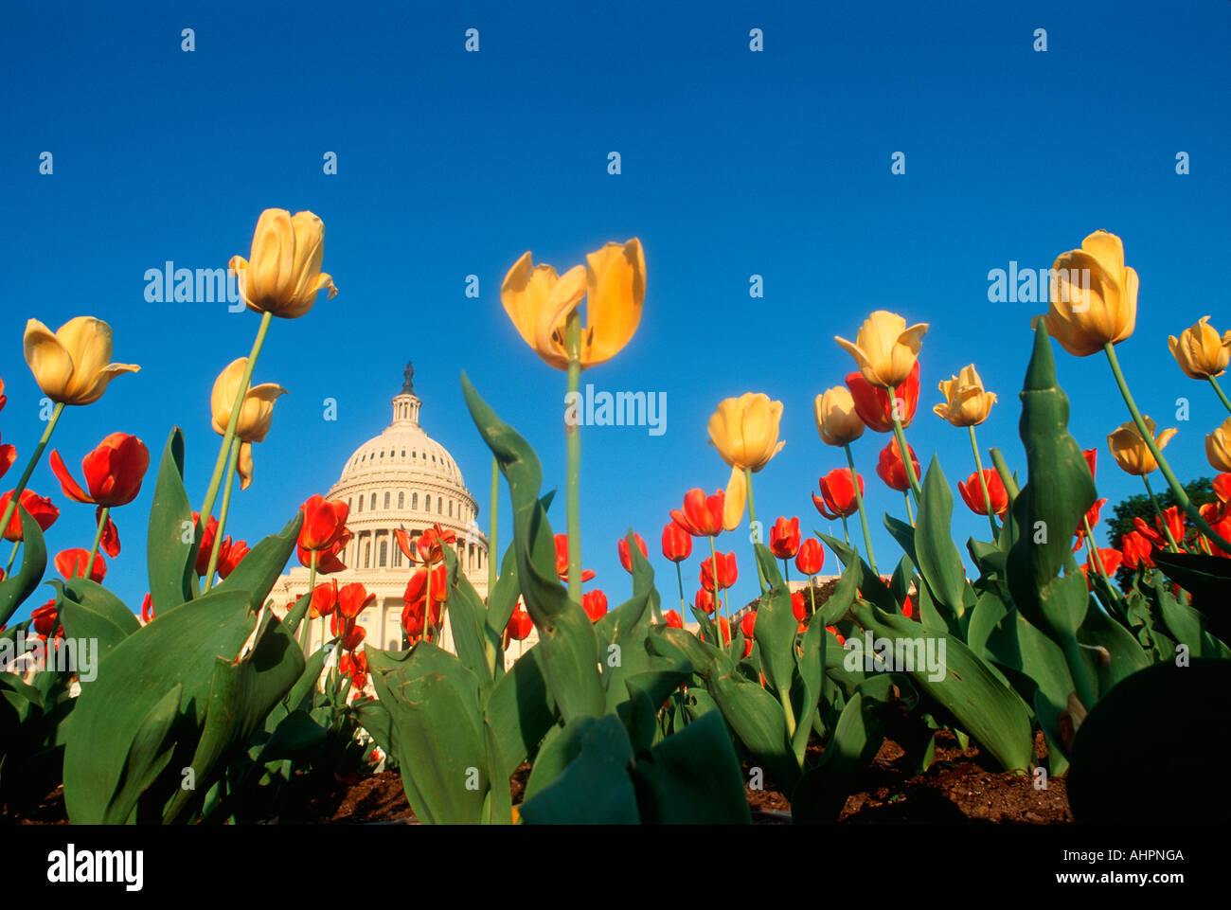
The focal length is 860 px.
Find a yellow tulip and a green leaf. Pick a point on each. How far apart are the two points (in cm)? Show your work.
Yellow tulip: pixel (566, 294), depth: about 40.3 cm
Green leaf: pixel (170, 531), depth: about 53.7 cm
Offset across the image: about 28.2 cm
Depth offset = 53.7 - 40.3 = 13.4 cm
Distance = sqrt(offset across the image^2 + depth offset^2) = sqrt(28.2^2 + 13.4^2) = 31.2 cm
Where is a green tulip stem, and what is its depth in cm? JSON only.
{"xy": [574, 459], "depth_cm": 39.1}
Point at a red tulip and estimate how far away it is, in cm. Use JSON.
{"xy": [107, 472], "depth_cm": 71.3}
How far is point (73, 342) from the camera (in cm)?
65.9
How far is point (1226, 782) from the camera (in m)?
0.338
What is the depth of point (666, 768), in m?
0.351
